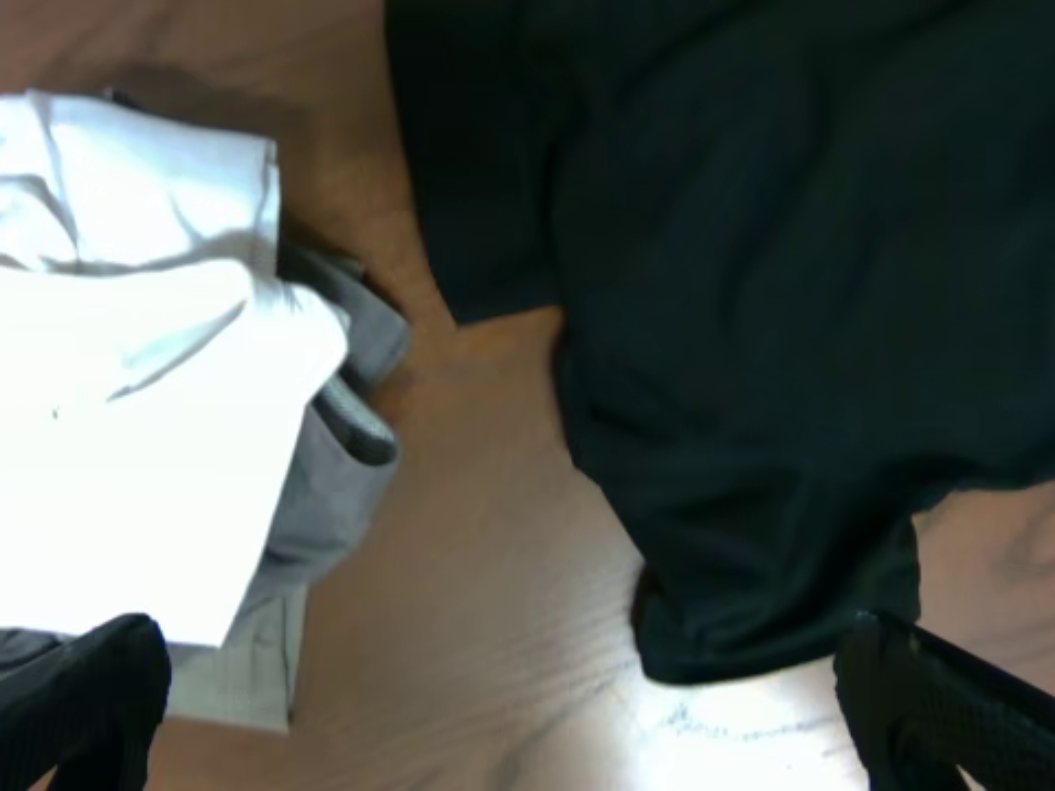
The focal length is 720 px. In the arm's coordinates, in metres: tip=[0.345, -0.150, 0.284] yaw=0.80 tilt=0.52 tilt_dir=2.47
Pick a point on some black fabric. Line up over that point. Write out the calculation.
Black fabric: at (842, 205)
Spot straight below the gripper: (535, 494)
Gap right in the image ~ 0.163 m
Gap up in the image ~ 0.154 m
Image right, in the arm's axes = (cos(yaw), sin(yaw)) = (cos(0.80), sin(0.80)) = (0.697, 0.717)
Image up, in the arm's axes = (-sin(yaw), cos(yaw)) = (-0.717, 0.697)
Move = gap right * image right + gap up * image up = 0.163 * (0.697, 0.717) + 0.154 * (-0.717, 0.697) = (0.003, 0.224) m
Goal = tip + move = (0.345, -0.150) + (0.003, 0.224) = (0.348, 0.074) m
Distance to move = sqrt(0.003**2 + 0.224**2) = 0.224 m
Lined up already (within 0.02 m)? 0.224 >= 0.02, so no
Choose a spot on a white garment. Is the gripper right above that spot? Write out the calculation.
White garment: at (67, 361)
Spot straight below the gripper: (535, 494)
Gap right in the image ~ -0.179 m
Gap up in the image ~ 0.058 m
Image right, in the arm's axes = (cos(yaw), sin(yaw)) = (cos(0.80), sin(0.80)) = (0.697, 0.717)
Image up, in the arm's axes = (-sin(yaw), cos(yaw)) = (-0.717, 0.697)
Move = gap right * image right + gap up * image up = -0.179 * (0.697, 0.717) + 0.058 * (-0.717, 0.697) = (-0.166, -0.088) m
Goal = tip + move = (0.345, -0.150) + (-0.166, -0.088) = (0.179, -0.238) m
Distance to move = sqrt((-0.166)**2 + (-0.088)**2) = 0.188 m
Lined up (within 0.02 m)? 0.188 >= 0.02, so no
